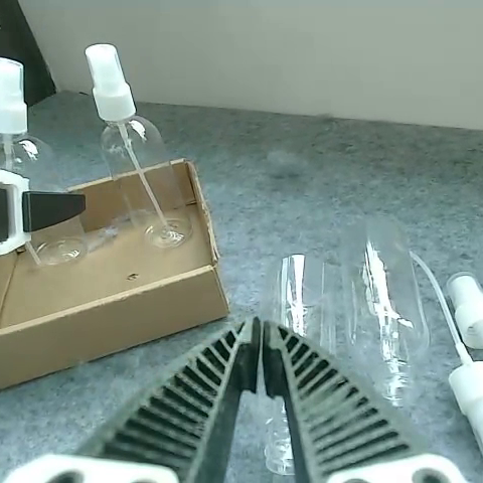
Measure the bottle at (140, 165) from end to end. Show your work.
Actual span ≈ 14.5 cm
Opposite edges: (89, 47), (175, 246)
Span in the image = √((175 − 89)² + (246 − 47)²) = 217 px
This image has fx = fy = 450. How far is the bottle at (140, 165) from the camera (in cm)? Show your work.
Depth = focal length × actual span / span in the image = 450 × 14.5 / 217 = 30.1 cm
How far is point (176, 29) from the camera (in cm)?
51.5
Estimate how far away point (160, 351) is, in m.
0.267
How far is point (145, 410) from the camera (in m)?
0.090
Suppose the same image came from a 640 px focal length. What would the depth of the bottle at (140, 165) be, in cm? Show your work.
Depth = focal length × actual span / span in the image = 640 × 14.5 / 217 = 42.8 cm
